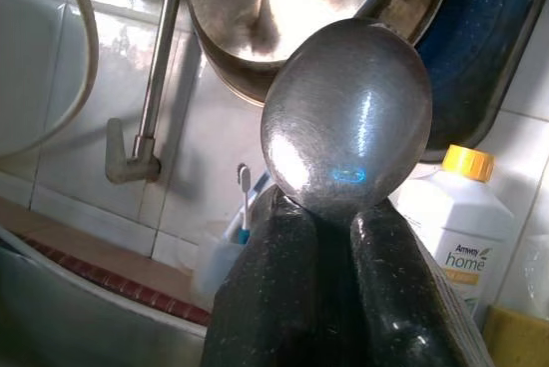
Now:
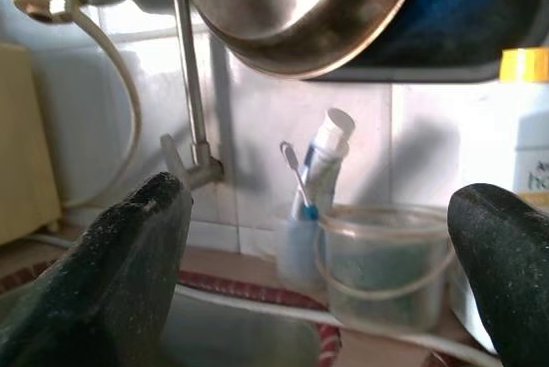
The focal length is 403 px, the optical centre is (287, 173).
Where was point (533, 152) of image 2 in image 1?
[456, 234]
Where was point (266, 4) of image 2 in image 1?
[263, 32]
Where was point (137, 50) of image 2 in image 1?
[102, 22]
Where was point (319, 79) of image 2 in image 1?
hidden
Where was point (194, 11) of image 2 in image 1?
[183, 10]
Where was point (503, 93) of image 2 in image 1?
[444, 179]
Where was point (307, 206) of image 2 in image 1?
[244, 229]
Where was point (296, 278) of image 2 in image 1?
[210, 296]
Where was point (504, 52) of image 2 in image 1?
[451, 145]
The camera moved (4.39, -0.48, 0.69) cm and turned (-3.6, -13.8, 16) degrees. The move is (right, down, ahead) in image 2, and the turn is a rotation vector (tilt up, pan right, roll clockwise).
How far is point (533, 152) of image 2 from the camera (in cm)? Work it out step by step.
In image 1: (456, 234)
Lens distortion: small
Corrected for the turn = (456, 234) rotated by (3.6, 13.8, -16) degrees = (592, 145)
Shift in x = 592 - 533 = 59 px
Pixels from centre = 592 - 287 = 305 px
Depth = (focal length * move right - pixels from centre * move ahead) / shift = (403 * 4.39 - 305 * 0.69) / 59 = (1769.17 - 210.45) / 59 = 1558.72 / 59 = 26.4 cm
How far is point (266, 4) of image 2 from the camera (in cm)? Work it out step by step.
In image 1: (263, 32)
Lens distortion: small
Corrected for the turn = (263, 32) rotated by (3.6, 13.8, -16) degrees = (317, 1)
Shift in x = 317 - 266 = 51 px
Pixels from centre = 317 - 287 = 30 px
Depth = (focal length * move right - pixels from centre * move ahead) / shift = (403 * 4.39 - 30 * 0.69) / 51 = (1769.17 - 20.7) / 51 = 1748.47 / 51 = 34.3 cm
